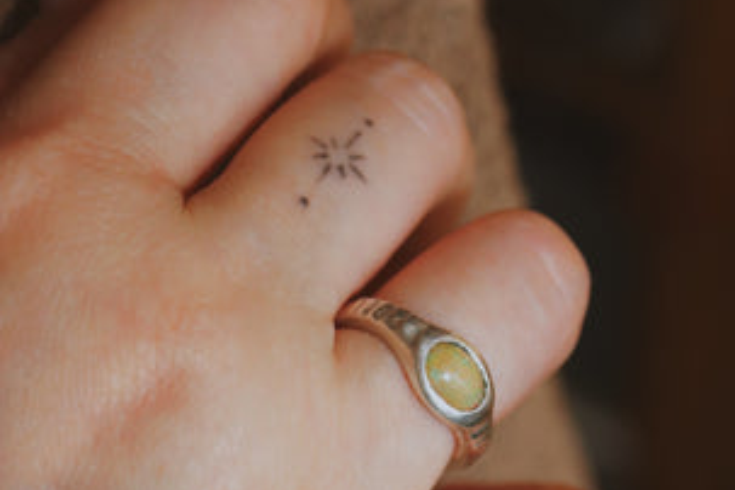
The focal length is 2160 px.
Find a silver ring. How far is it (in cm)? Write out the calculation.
Location: (432, 369)
Endpoints: (365, 297), (491, 430)
Size in the image = √((491 - 365)² + (430 - 297)²) = 183 px
Real size ≈ 1.9 cm
Distance = focal length × real size / size in the image = 2160 × 1.9 / 183 = 22.4 cm
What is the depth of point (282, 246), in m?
0.22
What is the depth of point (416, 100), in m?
0.23
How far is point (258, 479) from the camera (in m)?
0.22
